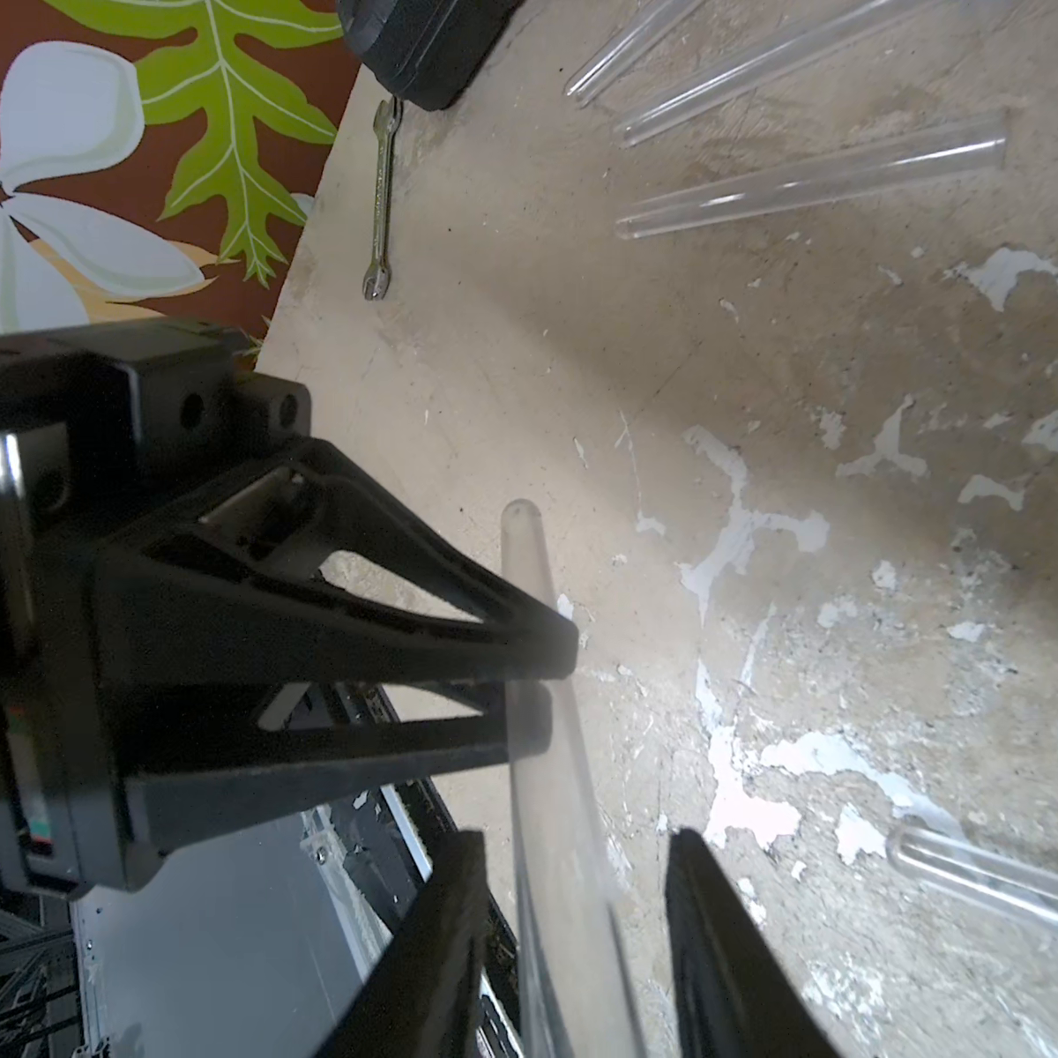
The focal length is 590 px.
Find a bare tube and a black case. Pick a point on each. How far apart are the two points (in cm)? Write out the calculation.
Bare tube: at (953, 148), depth ≈ 19.3 cm
Black case: at (424, 41), depth ≈ 35.1 cm
Offset in the image plane ≈ 26.1 cm
Depth offset = 35.1 - 19.3 = 15.8 cm
Distance = √(offset in the image plane² + depth offset²) = √(26.1² + 15.8²) = 30.5 cm
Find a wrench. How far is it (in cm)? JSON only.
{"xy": [389, 115], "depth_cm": 44.1}
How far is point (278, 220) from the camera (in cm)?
57.0
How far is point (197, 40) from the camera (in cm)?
47.2
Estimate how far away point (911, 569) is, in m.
0.188
